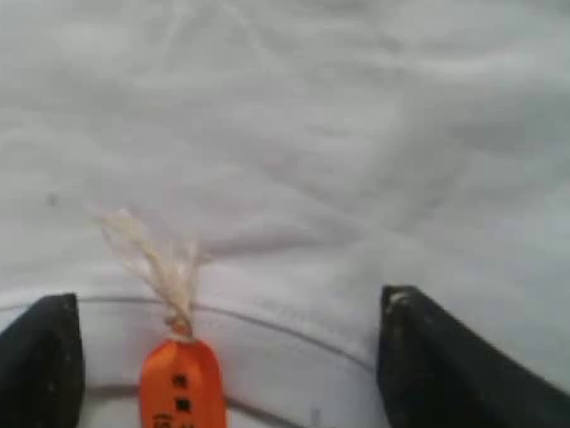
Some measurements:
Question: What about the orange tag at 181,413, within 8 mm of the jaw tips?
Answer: Nope

